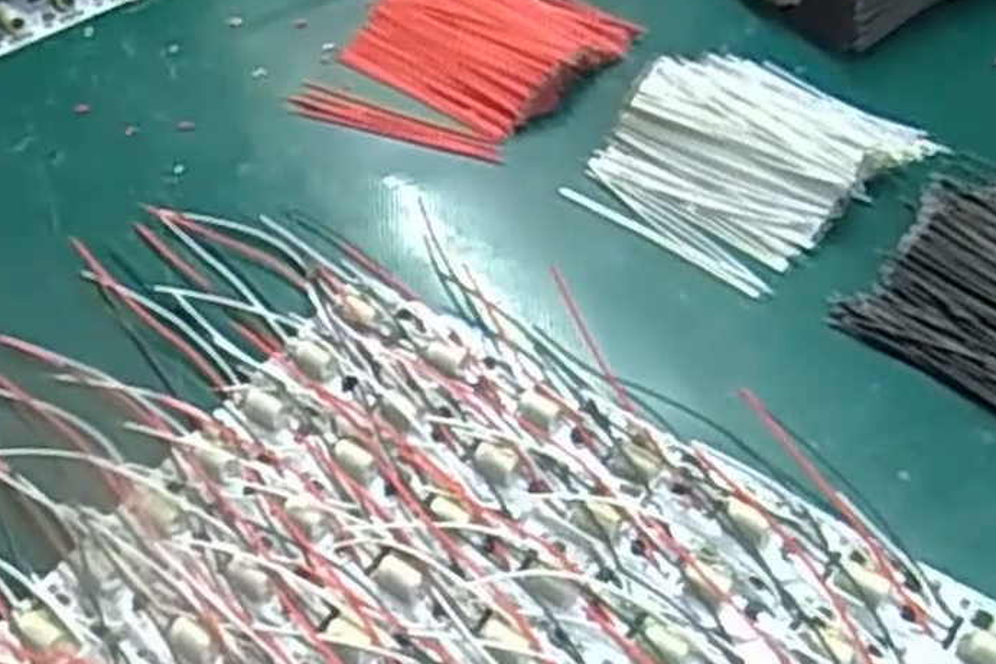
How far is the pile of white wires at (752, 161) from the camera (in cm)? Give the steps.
Edges: (560, 190), (944, 147)
Actual span ≈ 13.4 cm
Span in the image = √((944 - 560)² + (190 - 147)²) = 386 px
Focal length ≈ 1150 px
Distance from the camera = focal length × actual span / span in the image = 1150 × 13.4 / 386 = 39.9 cm
